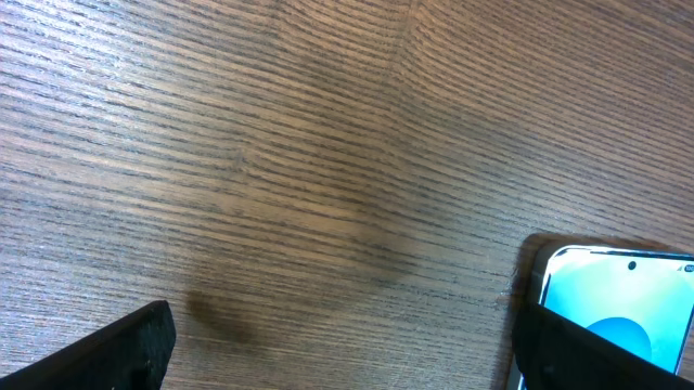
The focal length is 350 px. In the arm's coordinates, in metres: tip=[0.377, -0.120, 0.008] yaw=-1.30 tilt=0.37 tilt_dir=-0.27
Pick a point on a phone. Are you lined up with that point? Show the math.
Phone: pixel (615, 288)
Going straight down, the gripper lands at: (331, 289)
Gap right in the image: about 0.104 m
Gap up in the image: about -0.004 m
Image right, in the arm's axes = (cos(yaw), sin(yaw)) = (cos(-1.30), sin(-1.30)) = (0.267, -0.964)
Image up, in the arm's axes = (-sin(yaw), cos(yaw)) = (0.964, 0.267)
Move = gap right * image right + gap up * image up = 0.104 * (0.267, -0.964) + (-0.004) * (0.964, 0.267) = (0.024, -0.101) m
New position = tip + move = (0.377, -0.120) + (0.024, -0.101) = (0.401, -0.221) m
Length of the move = sqrt(0.024^2 + (-0.101)^2) = 0.104 m
Lined up (within 0.02 m)? 0.104 >= 0.02, so no
